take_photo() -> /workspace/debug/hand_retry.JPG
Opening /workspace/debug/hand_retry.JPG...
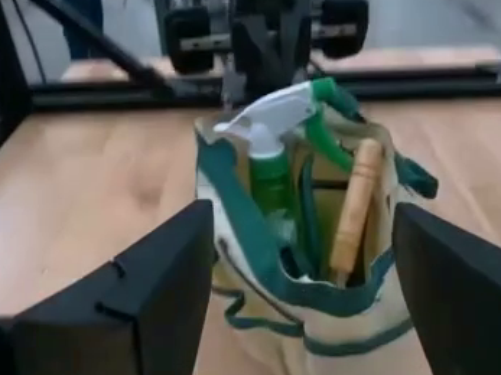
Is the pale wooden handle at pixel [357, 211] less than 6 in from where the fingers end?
No.
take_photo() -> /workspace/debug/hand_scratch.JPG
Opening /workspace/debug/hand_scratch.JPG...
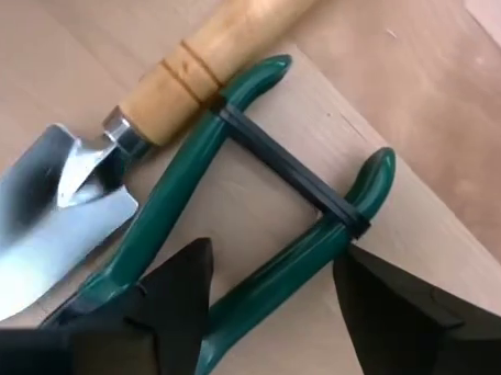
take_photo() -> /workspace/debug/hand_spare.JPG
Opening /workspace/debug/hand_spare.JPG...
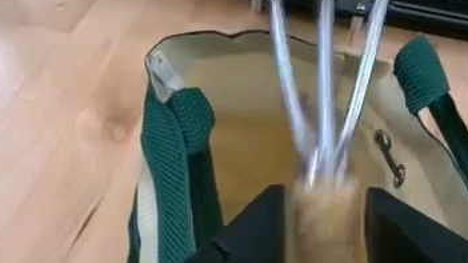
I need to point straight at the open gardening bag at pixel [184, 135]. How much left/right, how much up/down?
1.9 in to the left; 0.1 in up.
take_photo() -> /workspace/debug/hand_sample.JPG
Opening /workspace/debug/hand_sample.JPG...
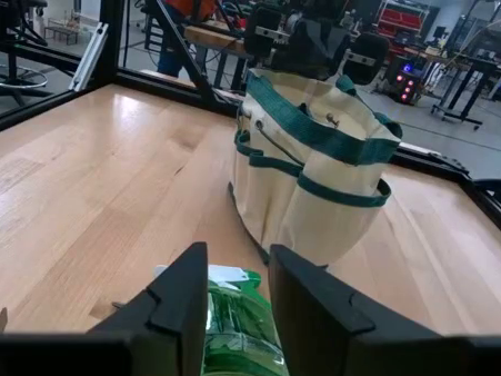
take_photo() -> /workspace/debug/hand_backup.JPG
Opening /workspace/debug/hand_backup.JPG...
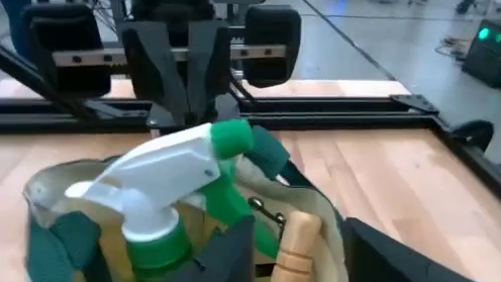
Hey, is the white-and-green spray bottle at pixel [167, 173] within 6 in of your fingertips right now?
Yes.
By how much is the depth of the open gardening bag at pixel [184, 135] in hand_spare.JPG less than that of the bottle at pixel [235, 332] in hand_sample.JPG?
2.0 in.
